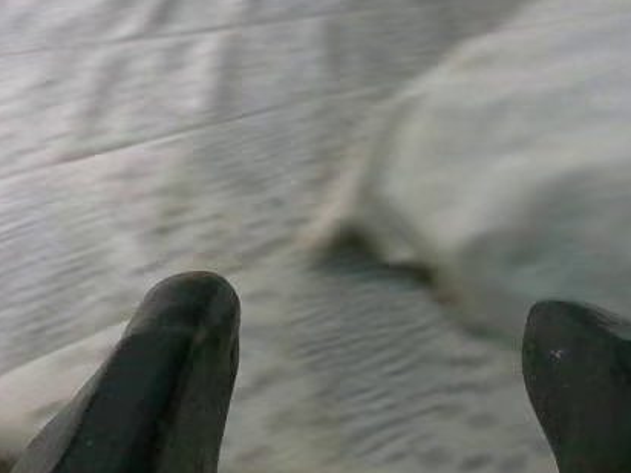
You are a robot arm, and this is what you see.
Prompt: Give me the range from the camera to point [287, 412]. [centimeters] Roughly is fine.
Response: ~24 centimeters

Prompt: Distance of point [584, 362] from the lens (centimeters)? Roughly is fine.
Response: ~8 centimeters

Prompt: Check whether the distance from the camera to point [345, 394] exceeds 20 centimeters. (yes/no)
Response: yes

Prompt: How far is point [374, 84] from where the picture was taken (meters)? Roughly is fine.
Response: ~0.45 meters

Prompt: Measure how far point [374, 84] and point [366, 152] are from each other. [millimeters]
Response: ~173 millimeters

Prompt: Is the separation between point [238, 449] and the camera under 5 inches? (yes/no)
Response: no

